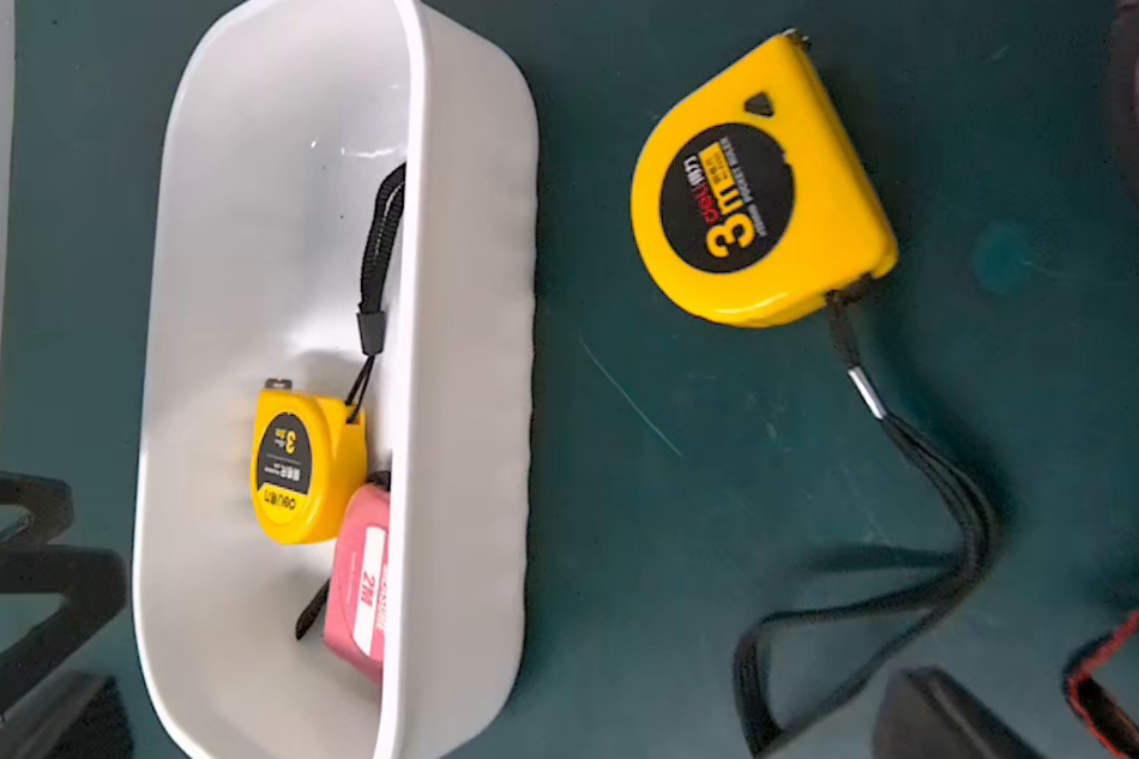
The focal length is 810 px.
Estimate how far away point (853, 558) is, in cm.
19.6
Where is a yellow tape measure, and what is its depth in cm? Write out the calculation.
Position in the image: (757, 208)
Edge pixels: (696, 91), (801, 316)
Size in the image = sqrt((801 - 696)^2 + (316 - 91)^2) = 248 px
True size: about 6.0 cm
Distance = focal length * true size / size in the image = 810 * 6.0 / 248 = 19.6 cm
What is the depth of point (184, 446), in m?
0.329
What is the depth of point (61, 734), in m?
0.086
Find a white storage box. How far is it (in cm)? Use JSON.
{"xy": [341, 83], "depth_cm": 34.9}
